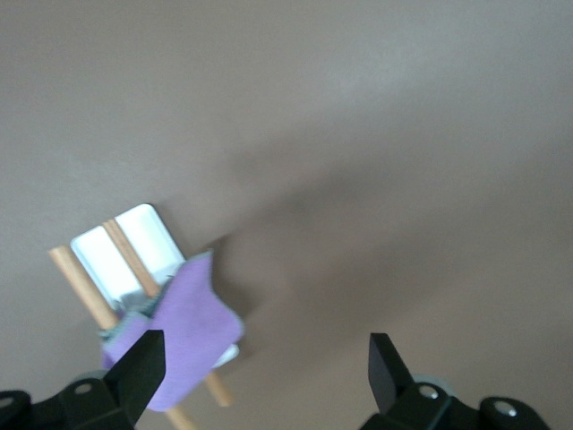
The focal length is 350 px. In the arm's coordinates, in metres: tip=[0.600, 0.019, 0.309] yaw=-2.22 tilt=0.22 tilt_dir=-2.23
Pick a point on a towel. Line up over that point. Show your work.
Towel: at (200, 327)
Going straight down, the gripper lands at: (231, 246)
Gap right in the picture ≈ -0.040 m
Gap up in the picture ≈ -0.066 m
Picture right, in the arm's axes = (cos(yaw), sin(yaw)) = (cos(-2.22), sin(-2.22)) = (-0.605, -0.797)
Picture up, in the arm's axes = (-sin(yaw), cos(yaw)) = (0.797, -0.605)
Move = gap right × picture right + gap up × picture up = -0.040 × (-0.605, -0.797) + (-0.066) × (0.797, -0.605) = (-0.028, 0.072) m
Goal = tip + move = (0.600, 0.019) + (-0.028, 0.072) = (0.572, 0.091) m
Distance to move = √((-0.028)² + 0.072²) = 0.077 m
Lined up before moving (within 0.02 m)? 0.077 ≥ 0.02, so no
